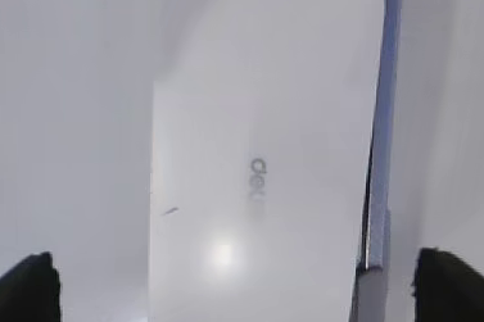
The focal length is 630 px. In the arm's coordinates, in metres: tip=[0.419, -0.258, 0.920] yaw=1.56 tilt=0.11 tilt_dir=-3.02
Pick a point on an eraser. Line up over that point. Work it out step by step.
Eraser: pixel (257, 152)
Where the gripper would land: (233, 184)
Error right in the image ≈ 0.007 m
Error up in the image ≈ 0.009 m
Image right, in the arm's axes = (cos(yaw), sin(yaw)) = (cos(1.56), sin(1.56)) = (0.011, 1.000)
Image up, in the arm's axes = (-sin(yaw), cos(yaw)) = (-1.000, 0.011)
Move = error right × image right + error up × image up = 0.007 × (0.011, 1.000) + 0.009 × (-1.000, 0.011) = (-0.009, 0.007) m
Target = tip + move = (0.419, -0.258) + (-0.009, 0.007) = (0.410, -0.251) m
Distance to move = √((-0.009)² + 0.007²) = 0.011 m
Lined up already (within 0.02 m)? 0.011 < 0.02, so yes
